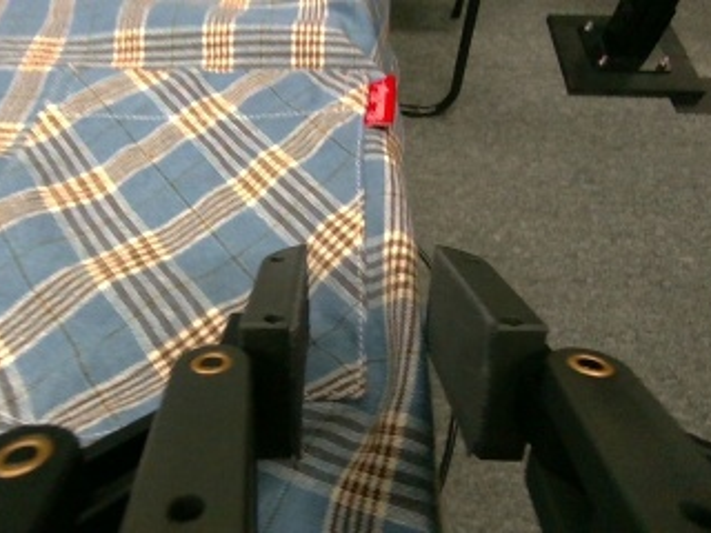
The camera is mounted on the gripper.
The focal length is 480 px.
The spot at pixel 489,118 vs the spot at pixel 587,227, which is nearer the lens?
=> Of the spot at pixel 489,118 and the spot at pixel 587,227, the camera is closer to the spot at pixel 587,227.
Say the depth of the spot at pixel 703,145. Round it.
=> Along the camera's viewing axis, the spot at pixel 703,145 is 1.10 m out.
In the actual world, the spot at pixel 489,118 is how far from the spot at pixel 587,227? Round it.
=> The spot at pixel 489,118 and the spot at pixel 587,227 are 0.33 m apart.
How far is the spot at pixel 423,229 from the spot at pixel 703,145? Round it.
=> The spot at pixel 423,229 and the spot at pixel 703,145 are 0.67 m apart.
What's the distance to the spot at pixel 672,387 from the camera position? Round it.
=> The spot at pixel 672,387 lies at roughly 0.81 m from the camera.
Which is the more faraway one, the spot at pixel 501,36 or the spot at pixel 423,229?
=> Of the spot at pixel 501,36 and the spot at pixel 423,229, the one with the larger depth is the spot at pixel 501,36.
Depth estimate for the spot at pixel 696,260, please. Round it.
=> The spot at pixel 696,260 lies at roughly 0.94 m from the camera.
